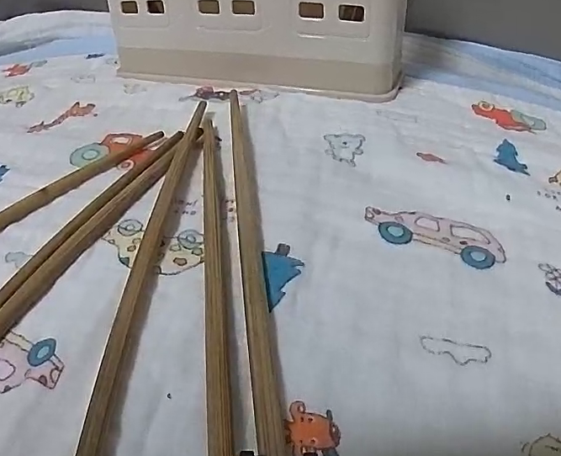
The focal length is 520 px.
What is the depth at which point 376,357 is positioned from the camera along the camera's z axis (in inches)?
5.86

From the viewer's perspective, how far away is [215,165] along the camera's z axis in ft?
0.768

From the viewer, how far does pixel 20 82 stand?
14.61 inches

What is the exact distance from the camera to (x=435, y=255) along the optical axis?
0.186m

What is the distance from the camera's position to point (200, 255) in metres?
0.187

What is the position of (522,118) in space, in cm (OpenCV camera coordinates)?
(14.6, -7.3, 28.9)

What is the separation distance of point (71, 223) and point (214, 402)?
0.108m

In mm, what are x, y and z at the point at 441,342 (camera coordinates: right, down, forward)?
(51, 34, 153)

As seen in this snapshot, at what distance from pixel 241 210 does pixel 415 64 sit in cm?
21.2

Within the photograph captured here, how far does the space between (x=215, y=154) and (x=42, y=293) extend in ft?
0.346

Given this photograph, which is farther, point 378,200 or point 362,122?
point 362,122

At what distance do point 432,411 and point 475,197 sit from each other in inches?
4.54

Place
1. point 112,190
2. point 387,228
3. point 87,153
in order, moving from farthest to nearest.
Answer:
point 87,153
point 112,190
point 387,228

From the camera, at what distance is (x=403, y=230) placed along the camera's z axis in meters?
0.197

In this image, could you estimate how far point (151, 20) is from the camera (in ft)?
1.028

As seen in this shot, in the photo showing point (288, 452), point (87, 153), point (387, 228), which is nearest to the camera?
point (288, 452)

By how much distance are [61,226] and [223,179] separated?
0.073 meters

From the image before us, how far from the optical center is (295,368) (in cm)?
14.6

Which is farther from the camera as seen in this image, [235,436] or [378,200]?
[378,200]

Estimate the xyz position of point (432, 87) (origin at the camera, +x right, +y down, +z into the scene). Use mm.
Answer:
(97, -94, 320)

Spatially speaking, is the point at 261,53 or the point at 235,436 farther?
the point at 261,53

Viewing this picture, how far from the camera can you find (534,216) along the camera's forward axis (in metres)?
0.207

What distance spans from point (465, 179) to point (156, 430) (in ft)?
0.566
